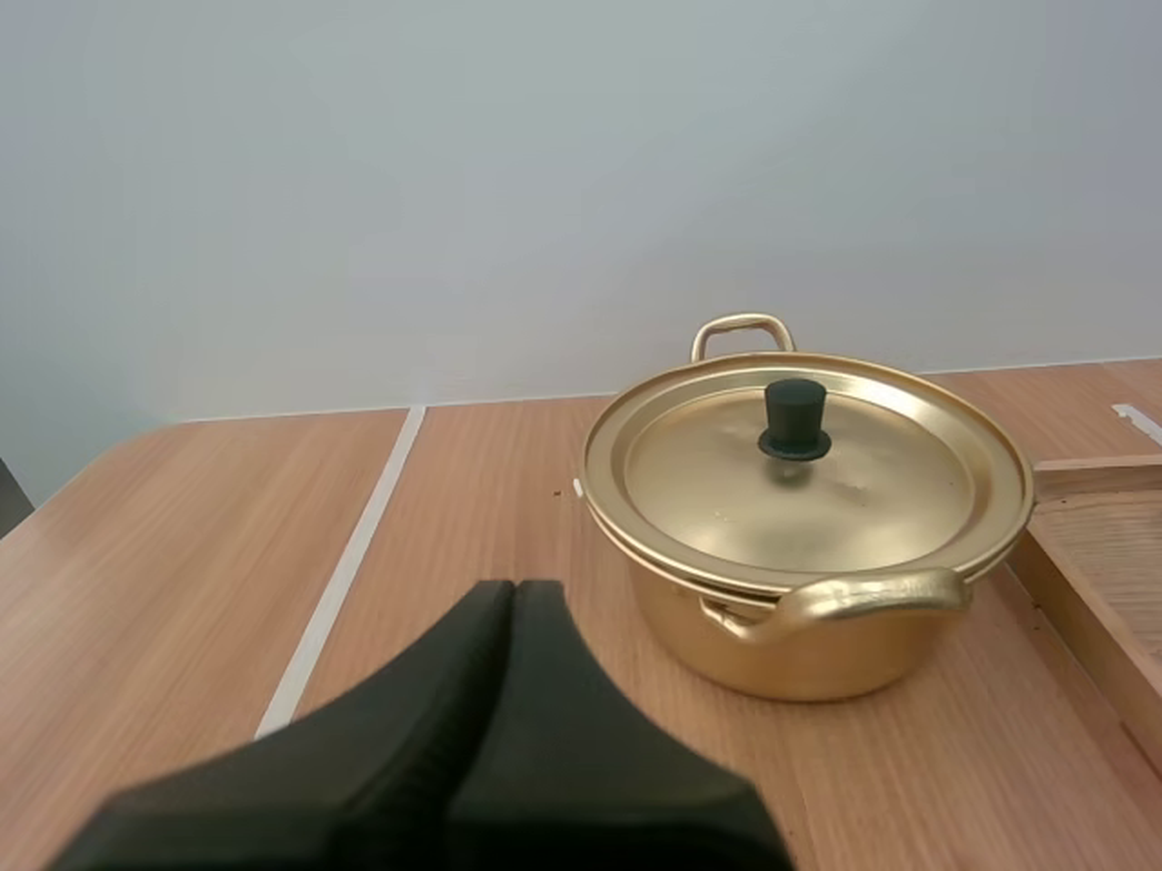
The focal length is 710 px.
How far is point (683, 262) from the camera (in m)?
0.449
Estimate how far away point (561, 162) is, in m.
0.419
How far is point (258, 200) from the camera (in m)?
0.435
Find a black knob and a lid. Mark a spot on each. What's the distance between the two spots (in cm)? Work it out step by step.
Black knob: pixel (796, 400), depth: about 26.4 cm
Lid: pixel (756, 472), depth: about 26.9 cm
Offset across the image: about 3.1 cm
Depth offset = 26.9 - 26.4 = 0.5 cm
Total distance = sqrt(offset across the image^2 + depth offset^2) = sqrt(3.1^2 + 0.5^2) = 3.1 cm
